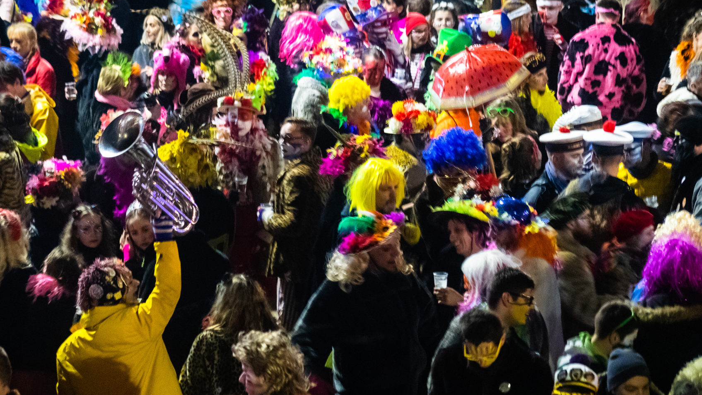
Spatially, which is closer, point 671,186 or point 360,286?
point 360,286

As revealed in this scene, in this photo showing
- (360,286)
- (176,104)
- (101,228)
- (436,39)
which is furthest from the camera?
(436,39)

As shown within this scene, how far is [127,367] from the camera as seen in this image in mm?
9969

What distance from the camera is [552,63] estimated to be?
1749 centimetres

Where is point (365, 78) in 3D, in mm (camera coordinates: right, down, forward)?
(102, -812, 15907)

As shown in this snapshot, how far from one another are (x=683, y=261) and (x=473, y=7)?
38.8 ft

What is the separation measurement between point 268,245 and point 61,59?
5.83 m

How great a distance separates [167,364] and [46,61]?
7879 mm

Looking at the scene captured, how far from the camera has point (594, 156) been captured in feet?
39.8

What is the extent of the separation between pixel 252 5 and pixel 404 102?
5.18m

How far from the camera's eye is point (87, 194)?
14.1 metres

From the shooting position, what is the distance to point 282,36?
716 inches

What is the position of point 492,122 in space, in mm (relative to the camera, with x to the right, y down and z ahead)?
(860, -456, 14171)

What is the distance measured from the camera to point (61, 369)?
1008 centimetres

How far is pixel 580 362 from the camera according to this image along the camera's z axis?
912cm

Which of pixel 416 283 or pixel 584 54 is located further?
pixel 584 54

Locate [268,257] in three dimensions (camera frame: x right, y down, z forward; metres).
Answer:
(-0.45, 0.33, 12.86)

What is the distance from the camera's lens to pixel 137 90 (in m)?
16.7

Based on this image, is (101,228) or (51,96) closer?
(101,228)

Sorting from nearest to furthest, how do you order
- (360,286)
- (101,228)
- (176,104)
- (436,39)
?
(360,286), (101,228), (176,104), (436,39)

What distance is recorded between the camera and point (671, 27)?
18.4 m

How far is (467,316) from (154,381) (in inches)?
64.8

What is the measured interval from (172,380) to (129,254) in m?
1.81
